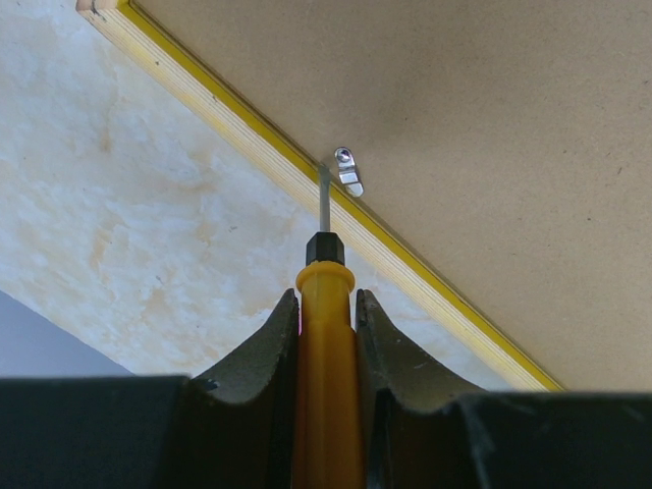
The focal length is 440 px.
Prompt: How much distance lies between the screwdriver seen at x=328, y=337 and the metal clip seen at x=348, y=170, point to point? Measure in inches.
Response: Around 4 inches

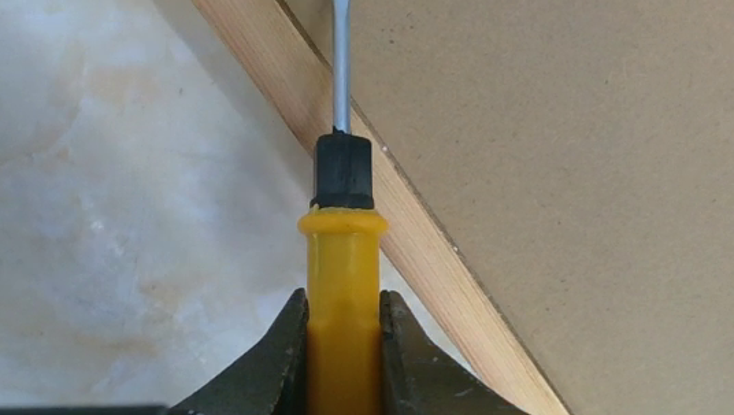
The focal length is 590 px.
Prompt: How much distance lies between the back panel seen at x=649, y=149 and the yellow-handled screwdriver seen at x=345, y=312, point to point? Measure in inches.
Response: Around 4 inches

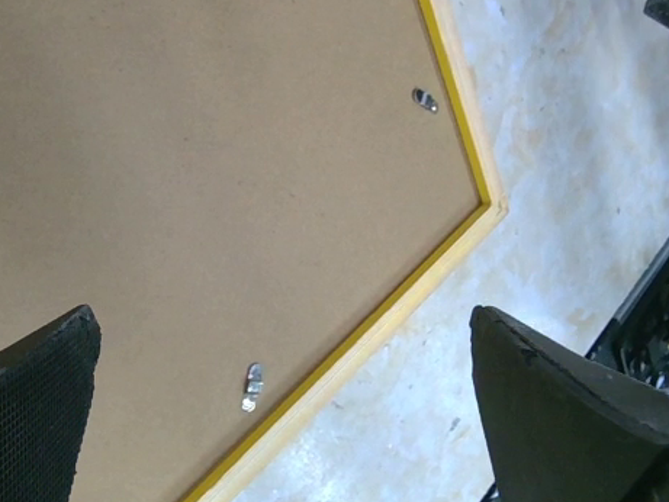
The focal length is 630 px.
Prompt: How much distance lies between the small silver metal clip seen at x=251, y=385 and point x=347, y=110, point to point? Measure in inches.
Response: Around 6 inches

